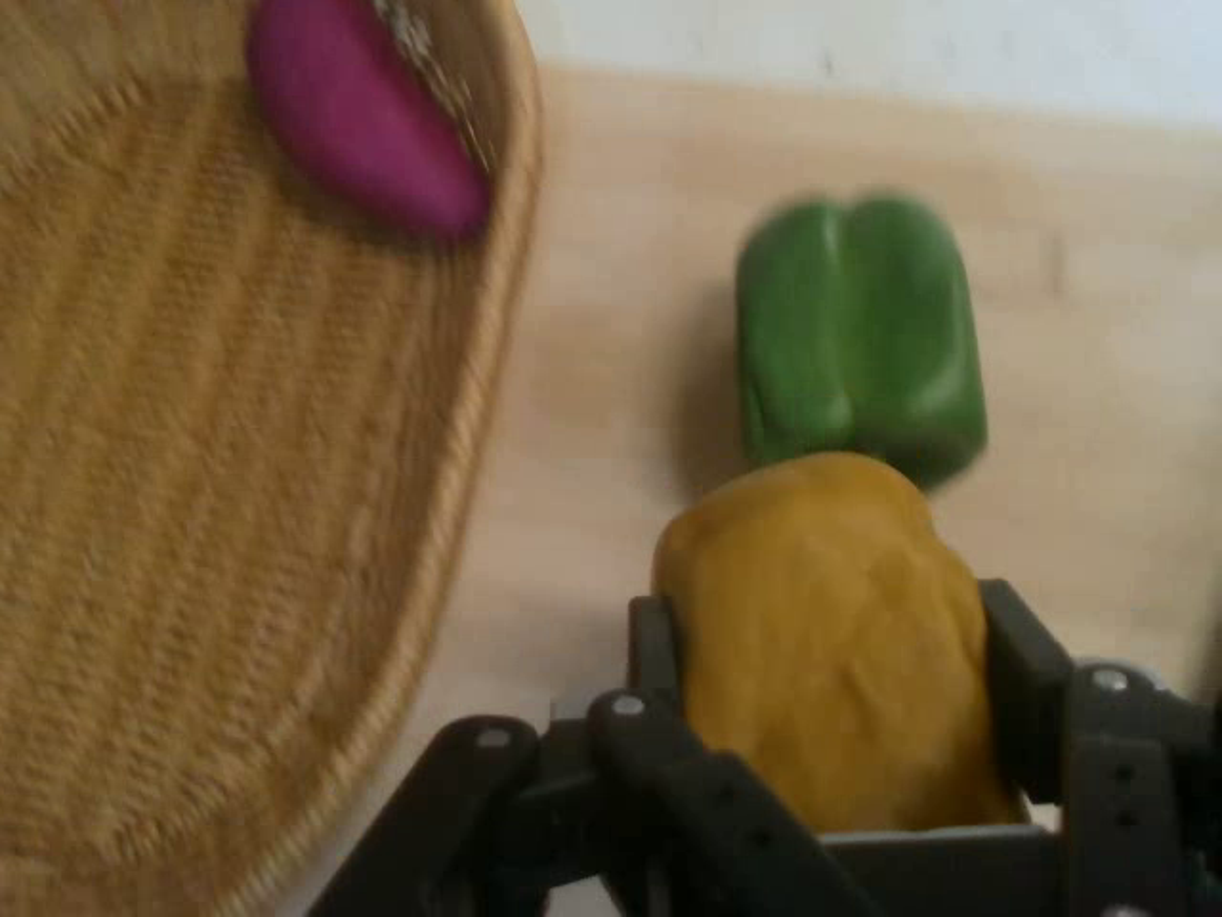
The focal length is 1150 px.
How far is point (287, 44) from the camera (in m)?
0.361
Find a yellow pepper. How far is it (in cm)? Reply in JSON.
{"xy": [829, 616], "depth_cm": 16.4}
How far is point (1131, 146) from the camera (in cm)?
36.2
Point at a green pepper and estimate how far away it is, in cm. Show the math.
Pixel: (860, 362)
Opposite edges: (739, 351), (974, 337)
Span in pixels = √((974 − 739)² + (351 − 337)²) = 235 px
Real span ≈ 5.8 cm
Distance from the camera = focal length × real span / span in pixels = 1150 × 5.8 / 235 = 28.4 cm
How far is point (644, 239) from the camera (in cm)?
37.0
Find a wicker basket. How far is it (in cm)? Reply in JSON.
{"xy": [249, 377], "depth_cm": 36.5}
